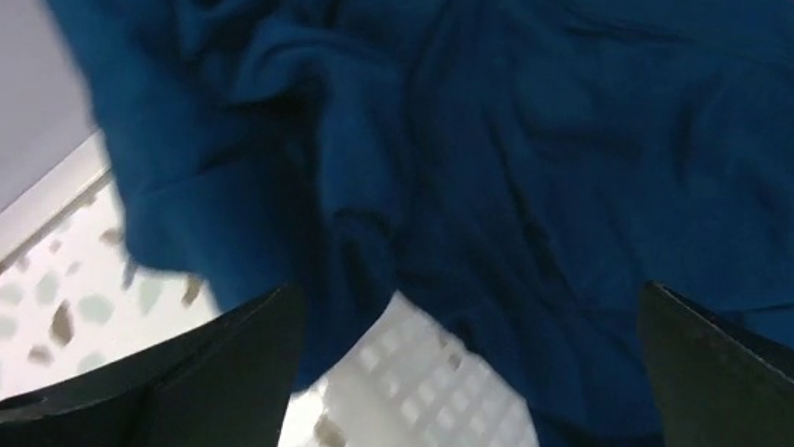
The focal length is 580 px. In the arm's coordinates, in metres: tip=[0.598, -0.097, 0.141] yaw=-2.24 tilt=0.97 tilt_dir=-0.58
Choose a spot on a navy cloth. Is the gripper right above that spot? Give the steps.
Navy cloth: at (451, 88)
Going straight down, the gripper lands at: (498, 294)
Gap right in the image ≈ -0.016 m
Gap up in the image ≈ 0.080 m
Image right, in the arm's axes = (cos(yaw), sin(yaw)) = (cos(-2.24), sin(-2.24)) = (-0.620, -0.784)
Image up, in the arm's axes = (-sin(yaw), cos(yaw)) = (0.784, -0.620)
Move = gap right · image right + gap up · image up = -0.016 · (-0.620, -0.784) + 0.080 · (0.784, -0.620) = (0.073, -0.037) m
Goal = tip + move = (0.598, -0.097) + (0.073, -0.037) = (0.671, -0.134) m
Length of the move = √(0.073² + (-0.037)²) = 0.082 m
Lined up (within 0.02 m)? 0.082 ≥ 0.02, so no
